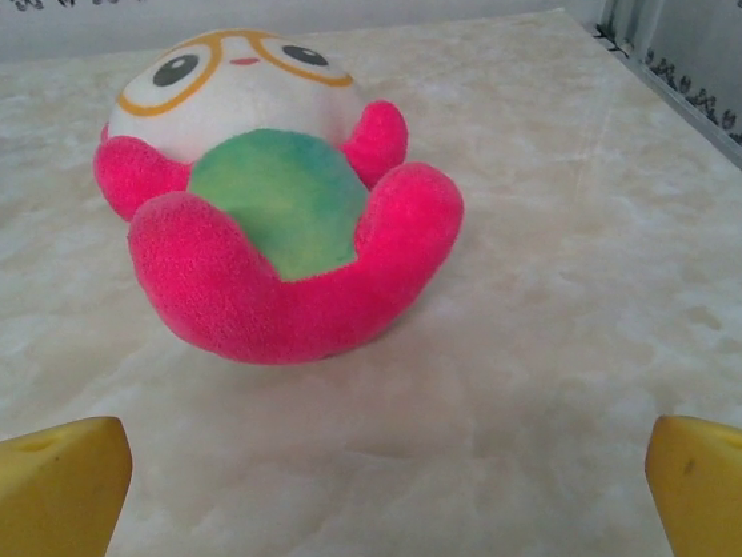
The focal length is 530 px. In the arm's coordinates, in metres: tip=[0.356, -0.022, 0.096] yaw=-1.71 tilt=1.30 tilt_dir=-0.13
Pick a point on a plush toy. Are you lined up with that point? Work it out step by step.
Plush toy: pixel (275, 209)
Where the gripper would land if it went straight down: below the picture
Offset right in the picture ≈ -0.040 m
Offset up in the picture ≈ 0.100 m
Picture right, in the arm's axes = (cos(yaw), sin(yaw)) = (cos(-1.71), sin(-1.71)) = (-0.139, -0.990)
Picture up, in the arm's axes = (-sin(yaw), cos(yaw)) = (0.990, -0.139)
Move = offset right · picture right + offset up · picture up = -0.040 · (-0.139, -0.990) + 0.100 · (0.990, -0.139) = (0.105, 0.026) m
Target = tip + move = (0.356, -0.022) + (0.105, 0.026) = (0.461, 0.004) m
Distance to move = √(0.105² + 0.026²) = 0.108 m
Lined up (within 0.02 m)? 0.108 ≥ 0.02, so no
